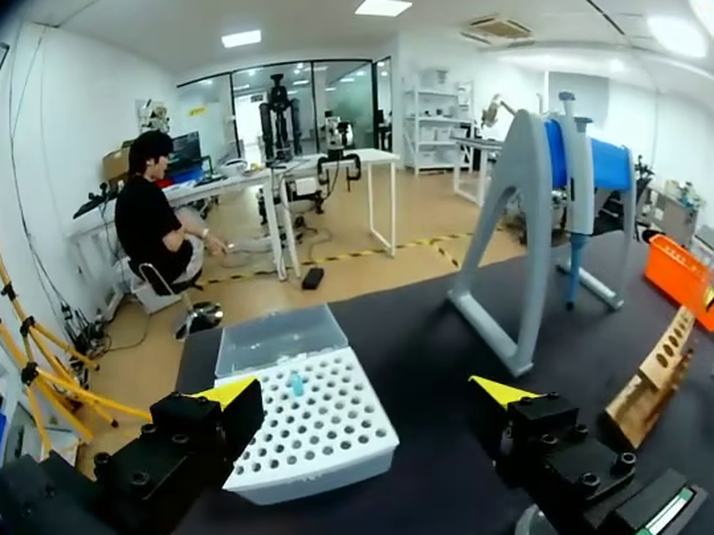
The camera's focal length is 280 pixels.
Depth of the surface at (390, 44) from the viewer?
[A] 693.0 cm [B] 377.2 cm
B

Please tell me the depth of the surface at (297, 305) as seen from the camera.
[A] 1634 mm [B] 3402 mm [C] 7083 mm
A

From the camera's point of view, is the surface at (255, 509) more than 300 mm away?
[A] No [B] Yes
A

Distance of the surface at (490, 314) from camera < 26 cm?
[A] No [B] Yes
A

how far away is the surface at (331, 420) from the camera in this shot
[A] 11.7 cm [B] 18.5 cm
B

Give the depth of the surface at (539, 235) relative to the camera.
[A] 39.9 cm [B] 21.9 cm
B

